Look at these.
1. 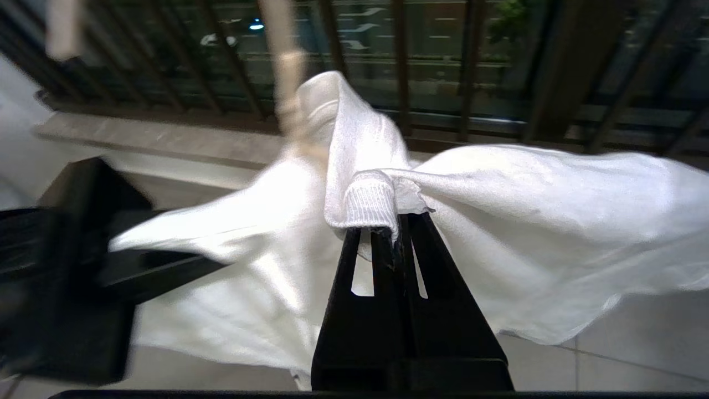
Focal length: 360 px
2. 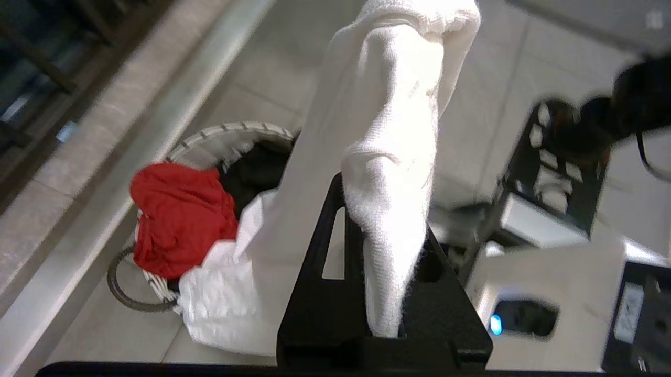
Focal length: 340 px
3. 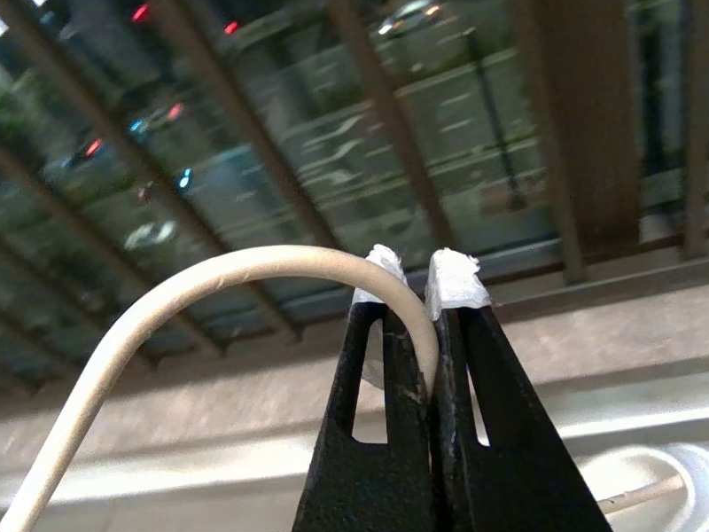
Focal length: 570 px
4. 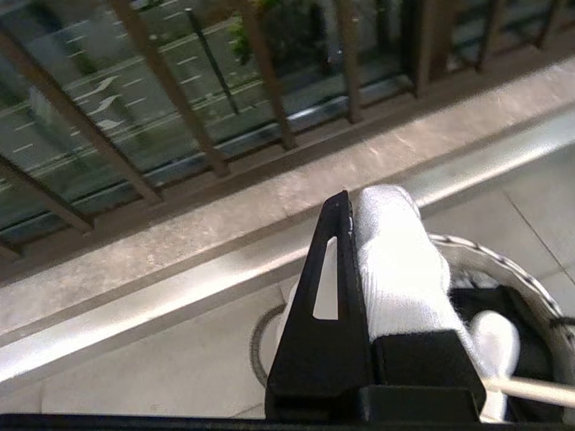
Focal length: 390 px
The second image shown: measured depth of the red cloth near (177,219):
56.6 cm
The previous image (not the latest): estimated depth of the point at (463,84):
54.8 cm
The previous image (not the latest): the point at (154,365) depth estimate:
89.1 cm
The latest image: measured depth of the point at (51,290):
73.1 cm
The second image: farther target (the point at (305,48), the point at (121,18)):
the point at (305,48)
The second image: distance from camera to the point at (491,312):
44.8 cm
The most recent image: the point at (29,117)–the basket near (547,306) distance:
70.9 cm
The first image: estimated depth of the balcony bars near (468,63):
63.1 cm
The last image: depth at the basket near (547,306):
46.9 cm
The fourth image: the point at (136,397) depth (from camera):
88.1 cm
